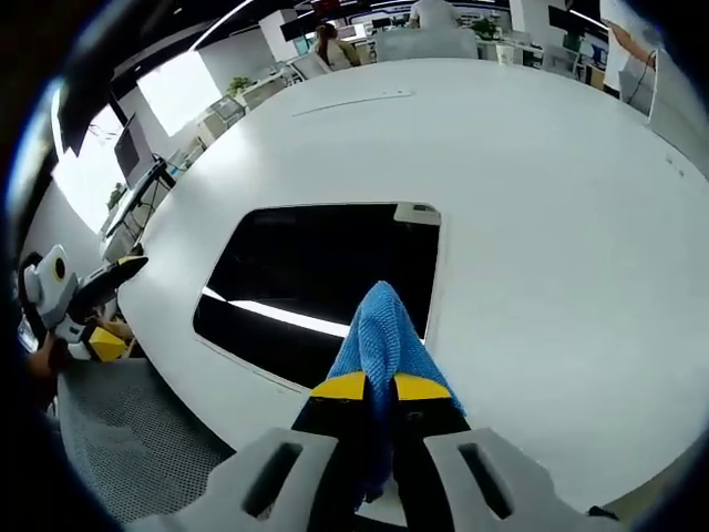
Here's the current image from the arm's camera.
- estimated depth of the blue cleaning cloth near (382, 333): 4.1 in
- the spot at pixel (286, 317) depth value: 6.5 in
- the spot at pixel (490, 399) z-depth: 4.2 in
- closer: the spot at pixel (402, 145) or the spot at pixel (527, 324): the spot at pixel (527, 324)
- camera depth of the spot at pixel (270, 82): 103.2 in
